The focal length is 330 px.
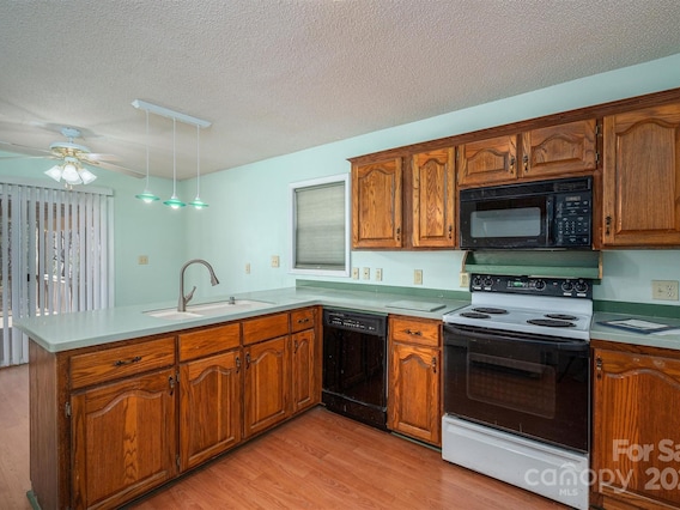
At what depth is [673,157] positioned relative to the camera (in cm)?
160

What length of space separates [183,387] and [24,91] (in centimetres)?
233

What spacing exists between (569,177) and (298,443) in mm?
2410

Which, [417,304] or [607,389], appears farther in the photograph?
[417,304]

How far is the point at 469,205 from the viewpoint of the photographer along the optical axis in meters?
2.21

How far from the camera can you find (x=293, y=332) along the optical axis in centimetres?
257

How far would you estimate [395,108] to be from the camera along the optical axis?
260 centimetres

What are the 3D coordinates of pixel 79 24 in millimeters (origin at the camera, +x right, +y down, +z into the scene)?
(-1275, -1132, 1693)

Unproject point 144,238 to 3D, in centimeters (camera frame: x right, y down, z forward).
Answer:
(-284, -24, 499)

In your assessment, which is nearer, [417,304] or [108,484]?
[108,484]

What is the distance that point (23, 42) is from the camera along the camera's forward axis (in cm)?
184

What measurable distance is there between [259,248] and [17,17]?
2.83 metres

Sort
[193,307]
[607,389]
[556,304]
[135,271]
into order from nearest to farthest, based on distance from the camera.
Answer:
[607,389] → [556,304] → [193,307] → [135,271]

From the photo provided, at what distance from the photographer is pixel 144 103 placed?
253 centimetres

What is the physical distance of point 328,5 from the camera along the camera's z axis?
59.5 inches

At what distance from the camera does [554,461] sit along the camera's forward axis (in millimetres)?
1688

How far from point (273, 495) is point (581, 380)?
5.63 ft

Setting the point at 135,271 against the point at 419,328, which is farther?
the point at 135,271

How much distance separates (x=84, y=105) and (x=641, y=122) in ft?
12.0

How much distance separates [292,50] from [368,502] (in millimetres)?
2477

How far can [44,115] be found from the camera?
9.19 ft

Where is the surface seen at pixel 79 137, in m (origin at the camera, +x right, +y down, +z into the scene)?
(-2.45, -1.12, 3.26)

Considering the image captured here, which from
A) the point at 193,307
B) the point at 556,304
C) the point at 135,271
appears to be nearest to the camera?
the point at 556,304
